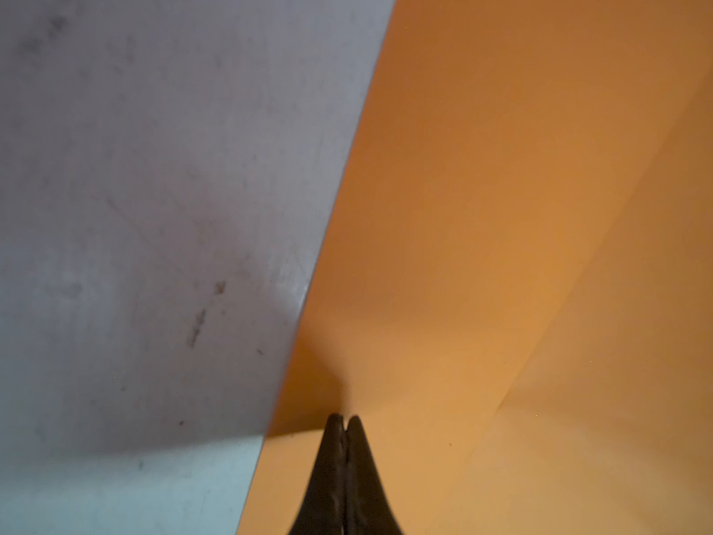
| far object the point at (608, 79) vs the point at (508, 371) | the point at (508, 371) |
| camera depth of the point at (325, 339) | 8.5 centimetres |
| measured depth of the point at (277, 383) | 8.4 centimetres |
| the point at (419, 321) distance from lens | 9.6 centimetres |
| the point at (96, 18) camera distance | 4.2 centimetres |
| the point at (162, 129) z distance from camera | 5.0 centimetres |
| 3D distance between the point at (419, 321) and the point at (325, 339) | 3.1 centimetres |
